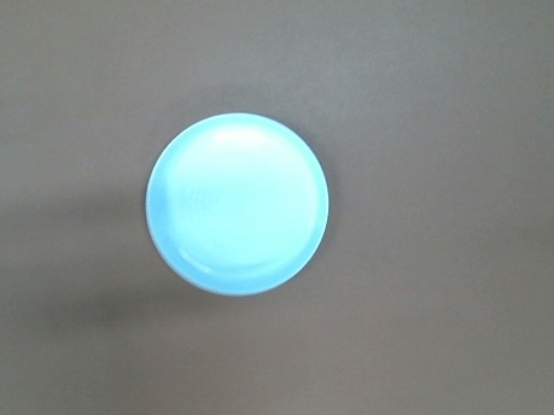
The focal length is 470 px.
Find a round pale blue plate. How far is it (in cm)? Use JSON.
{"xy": [237, 187], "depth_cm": 48.7}
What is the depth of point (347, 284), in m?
0.523
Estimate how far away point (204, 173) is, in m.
0.481
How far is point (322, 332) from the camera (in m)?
0.537
